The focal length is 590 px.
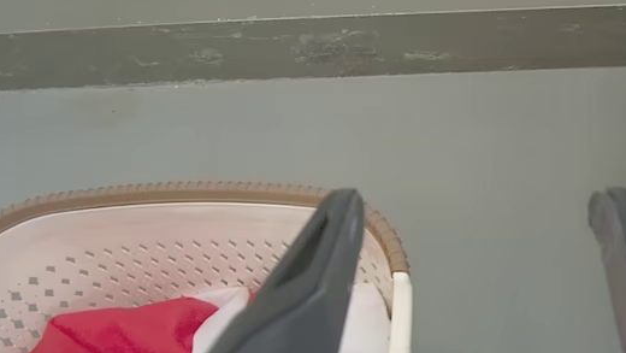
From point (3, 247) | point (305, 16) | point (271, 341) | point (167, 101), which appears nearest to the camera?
point (271, 341)

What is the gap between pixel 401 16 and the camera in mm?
538

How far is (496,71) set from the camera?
0.559 meters

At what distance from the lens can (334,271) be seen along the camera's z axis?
8.9 cm

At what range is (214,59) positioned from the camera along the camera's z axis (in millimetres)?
633

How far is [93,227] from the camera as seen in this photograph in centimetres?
39.4

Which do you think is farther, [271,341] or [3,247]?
[3,247]

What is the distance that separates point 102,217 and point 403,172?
239mm

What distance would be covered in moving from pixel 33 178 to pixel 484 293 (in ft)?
1.482

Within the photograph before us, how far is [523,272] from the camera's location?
0.423m

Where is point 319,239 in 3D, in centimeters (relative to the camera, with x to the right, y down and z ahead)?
(0.1, 1.0, 9.6)

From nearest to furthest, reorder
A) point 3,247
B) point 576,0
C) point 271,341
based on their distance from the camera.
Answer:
1. point 271,341
2. point 3,247
3. point 576,0

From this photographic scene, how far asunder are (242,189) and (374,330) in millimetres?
119

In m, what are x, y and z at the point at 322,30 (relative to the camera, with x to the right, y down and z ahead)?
(0.010, -0.140, 0.573)

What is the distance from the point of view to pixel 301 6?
579 mm

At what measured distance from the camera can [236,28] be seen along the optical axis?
0.596 metres

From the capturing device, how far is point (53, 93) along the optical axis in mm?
718

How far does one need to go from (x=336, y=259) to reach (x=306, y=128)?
1.620 feet

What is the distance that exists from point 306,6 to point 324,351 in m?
0.524

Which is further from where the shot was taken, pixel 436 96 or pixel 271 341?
pixel 436 96

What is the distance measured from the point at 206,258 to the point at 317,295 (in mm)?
332

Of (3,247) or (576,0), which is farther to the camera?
(576,0)

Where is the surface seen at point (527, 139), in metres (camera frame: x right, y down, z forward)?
(0.189, -0.033, 0.498)
